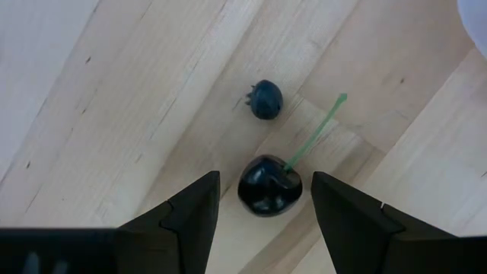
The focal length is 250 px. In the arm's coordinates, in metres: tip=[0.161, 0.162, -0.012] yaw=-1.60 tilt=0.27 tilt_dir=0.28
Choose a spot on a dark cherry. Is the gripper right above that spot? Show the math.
Dark cherry: at (269, 186)
Going straight down, the gripper lands at: (268, 182)
Gap right in the picture ≈ 0.000 m
Gap up in the picture ≈ 0.001 m
Picture right, in the arm's axes = (cos(yaw), sin(yaw)) = (cos(-1.60), sin(-1.60)) = (-0.029, -1.000)
Picture up, in the arm's axes = (-sin(yaw), cos(yaw)) = (1.000, -0.029)
Move = gap right × picture right + gap up × picture up = 0.000 × (-0.029, -1.000) + 0.001 × (1.000, -0.029) = (0.001, 0.000) m
Target = tip + move = (0.161, 0.162) + (0.001, 0.000) = (0.162, 0.162) m
Length of the move = √(0.001² + 0.000²) = 0.001 m
Lined up (within 0.02 m)? 0.001 < 0.02, so yes
